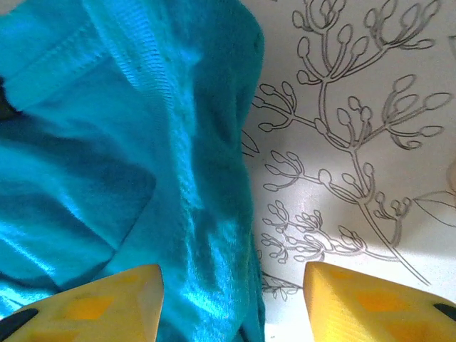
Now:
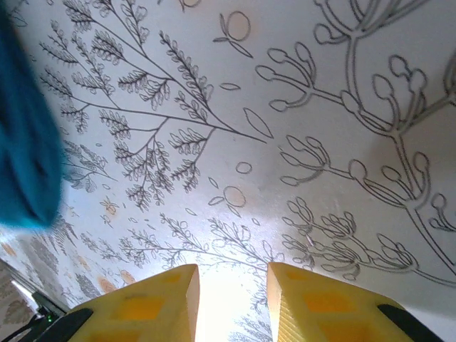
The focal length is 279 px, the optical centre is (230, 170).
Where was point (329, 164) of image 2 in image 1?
[303, 172]
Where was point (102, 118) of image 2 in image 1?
hidden
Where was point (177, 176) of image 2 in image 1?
hidden
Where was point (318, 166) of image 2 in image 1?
[295, 174]
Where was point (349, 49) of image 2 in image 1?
[321, 89]
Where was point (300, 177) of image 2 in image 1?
[280, 184]
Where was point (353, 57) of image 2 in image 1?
[324, 95]
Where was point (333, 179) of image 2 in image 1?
[306, 185]
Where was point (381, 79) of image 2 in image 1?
[343, 111]
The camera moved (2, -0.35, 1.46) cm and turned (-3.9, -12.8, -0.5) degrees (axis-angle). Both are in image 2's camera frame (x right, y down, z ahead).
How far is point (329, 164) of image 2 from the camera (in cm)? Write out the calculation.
In image 1: (303, 172)
Lens distortion: small
Corrected for the turn = (303, 172) rotated by (3.9, 12.8, 0.5) degrees = (375, 153)
Shift in x = 375 - 329 = 46 px
Pixels from centre = 375 - 230 = 145 px
Depth = (focal length · move right - pixels from centre · move ahead) / shift = (279 · 2 - 145 · 1.46) / 46 = (558 - 211.7) / 46 = 346.3 / 46 = 7.5 cm
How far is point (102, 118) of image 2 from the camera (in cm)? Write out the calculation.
In image 1: hidden, so can't triangulate
Estimated depth ≈ 12.3 cm
